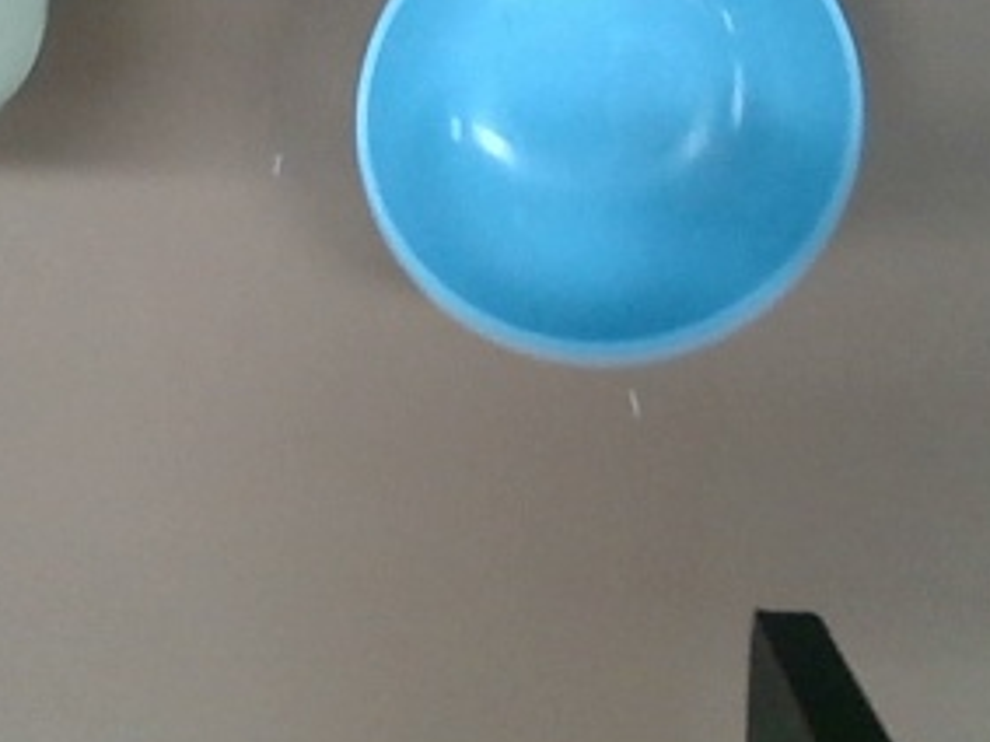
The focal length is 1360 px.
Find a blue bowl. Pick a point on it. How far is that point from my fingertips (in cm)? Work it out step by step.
Where the fingertips would meet: pixel (349, 692), depth ≈ 16.4 cm
Blue bowl: pixel (613, 110), depth ≈ 39.3 cm
Ahead = object depth − fingertip depth = 39.3 − 16.4 = 22.9 cm
Right of the fingertips ≈ 6.2 cm
Down from the fingertips ≈ -8.2 cm
Straight-line distance = √(ahead² + right² + down²) = √(22.9² + 6.2² + (-8.2)²) = 25.1 cm
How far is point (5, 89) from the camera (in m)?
0.38
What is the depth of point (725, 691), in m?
0.47
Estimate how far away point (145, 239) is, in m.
0.43
